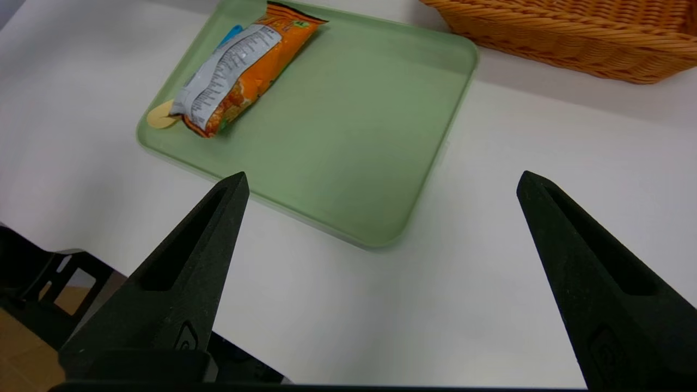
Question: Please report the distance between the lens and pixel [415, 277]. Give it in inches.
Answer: 13.3

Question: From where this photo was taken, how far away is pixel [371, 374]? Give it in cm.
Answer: 31.9

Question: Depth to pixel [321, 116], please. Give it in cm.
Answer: 41.7

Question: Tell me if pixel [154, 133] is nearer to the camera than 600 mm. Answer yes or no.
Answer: Yes.

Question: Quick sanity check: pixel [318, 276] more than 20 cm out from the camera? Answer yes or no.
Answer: Yes.

